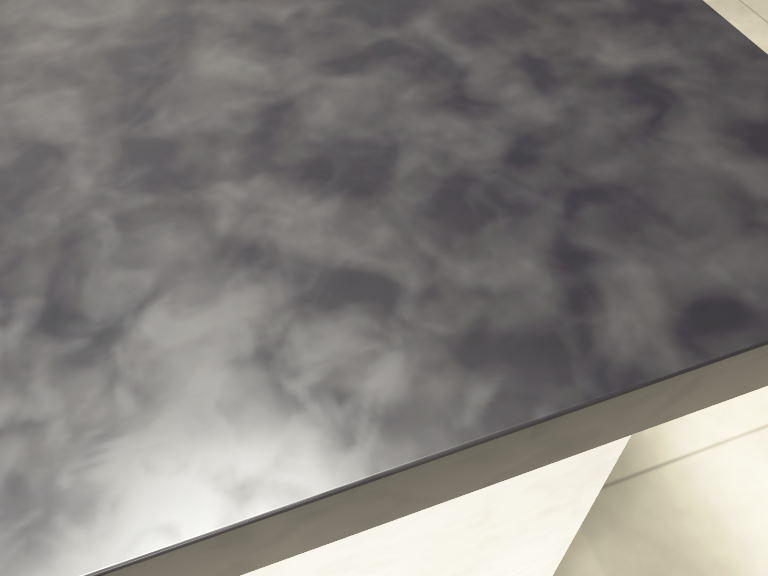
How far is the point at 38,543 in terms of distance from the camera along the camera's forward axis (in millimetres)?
237

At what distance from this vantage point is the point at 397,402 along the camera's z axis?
266 mm

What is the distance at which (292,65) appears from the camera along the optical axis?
401mm

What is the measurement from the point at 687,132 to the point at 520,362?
16.8 centimetres

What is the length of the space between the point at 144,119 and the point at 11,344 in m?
0.146

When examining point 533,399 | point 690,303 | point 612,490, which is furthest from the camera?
point 612,490

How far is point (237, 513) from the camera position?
0.241 metres

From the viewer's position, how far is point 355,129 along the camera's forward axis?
36.4 centimetres

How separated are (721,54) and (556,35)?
0.092 metres

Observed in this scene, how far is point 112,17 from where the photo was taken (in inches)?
17.24

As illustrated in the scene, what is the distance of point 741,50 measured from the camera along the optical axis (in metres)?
0.396

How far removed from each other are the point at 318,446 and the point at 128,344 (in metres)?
0.093

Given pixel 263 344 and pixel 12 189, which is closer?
pixel 263 344

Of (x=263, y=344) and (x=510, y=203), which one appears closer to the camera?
(x=263, y=344)

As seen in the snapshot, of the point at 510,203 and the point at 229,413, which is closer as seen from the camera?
the point at 229,413

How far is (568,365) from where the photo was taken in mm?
273

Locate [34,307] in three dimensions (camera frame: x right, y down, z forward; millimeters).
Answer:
(-150, 8, 299)

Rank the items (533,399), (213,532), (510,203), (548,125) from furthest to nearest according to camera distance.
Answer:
(548,125) > (510,203) > (533,399) > (213,532)

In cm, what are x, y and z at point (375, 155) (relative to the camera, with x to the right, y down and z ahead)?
(-0.4, -6.7, 35.2)

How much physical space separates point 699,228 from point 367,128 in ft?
0.554

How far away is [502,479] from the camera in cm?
29.3

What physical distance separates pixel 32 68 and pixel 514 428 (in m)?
0.345

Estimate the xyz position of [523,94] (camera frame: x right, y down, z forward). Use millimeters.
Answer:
(76, -105, 378)
